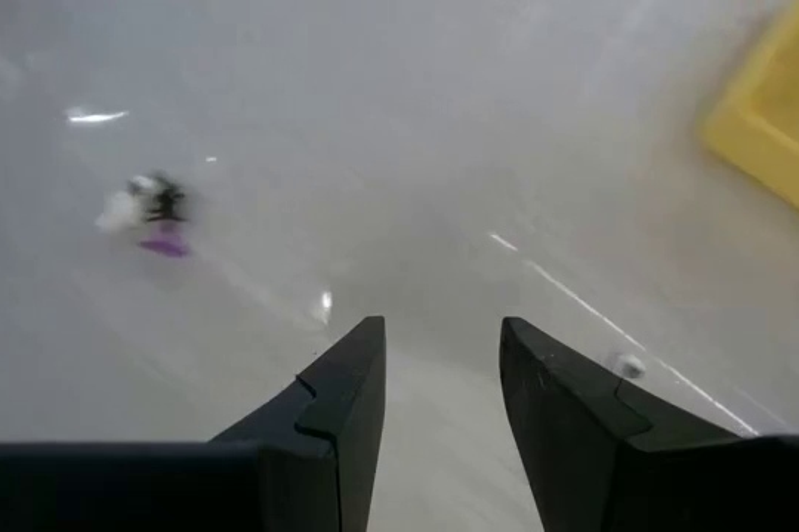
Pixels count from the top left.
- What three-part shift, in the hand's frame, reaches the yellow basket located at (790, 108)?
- Right 18.5 centimetres / up 4.5 centimetres / forward 16.2 centimetres.
